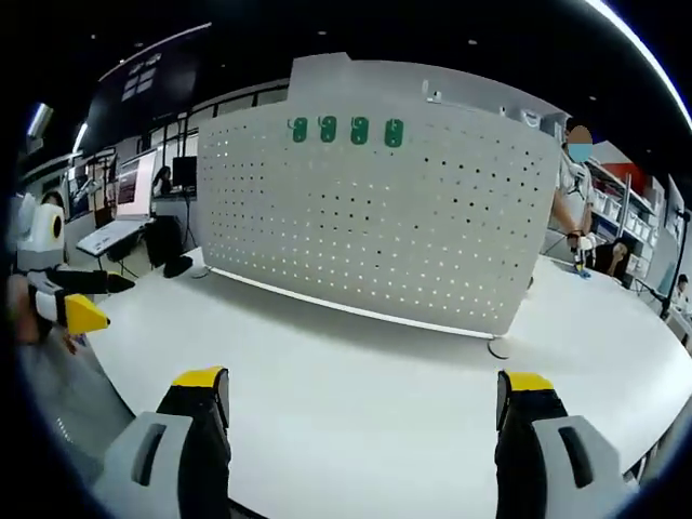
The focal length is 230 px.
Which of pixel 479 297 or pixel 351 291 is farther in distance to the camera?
pixel 351 291

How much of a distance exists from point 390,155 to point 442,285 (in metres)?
0.224

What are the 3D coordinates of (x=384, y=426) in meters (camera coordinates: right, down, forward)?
(0.029, 0.187, 0.219)

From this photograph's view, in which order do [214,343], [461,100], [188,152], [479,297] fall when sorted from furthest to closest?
[188,152]
[461,100]
[479,297]
[214,343]

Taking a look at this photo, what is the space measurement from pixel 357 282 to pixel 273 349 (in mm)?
183

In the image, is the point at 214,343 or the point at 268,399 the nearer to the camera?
the point at 268,399

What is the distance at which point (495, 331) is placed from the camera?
1.207 feet

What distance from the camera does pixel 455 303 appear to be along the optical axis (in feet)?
1.207

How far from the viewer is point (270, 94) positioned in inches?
114.13

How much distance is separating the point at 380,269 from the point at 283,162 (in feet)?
0.818

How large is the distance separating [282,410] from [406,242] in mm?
296

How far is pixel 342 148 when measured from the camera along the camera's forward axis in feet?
1.046

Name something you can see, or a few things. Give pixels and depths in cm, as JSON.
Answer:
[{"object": "white worktop", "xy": [357, 368], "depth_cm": 30.4}, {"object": "pegboard", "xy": [378, 217], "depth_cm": 34.8}]

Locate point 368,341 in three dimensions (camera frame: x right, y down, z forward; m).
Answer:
(0.014, 0.122, 0.360)

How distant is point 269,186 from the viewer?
0.375 m

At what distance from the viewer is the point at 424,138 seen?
284 millimetres

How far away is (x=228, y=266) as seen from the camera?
1.573 feet

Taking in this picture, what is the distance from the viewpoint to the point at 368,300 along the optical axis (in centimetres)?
41.0
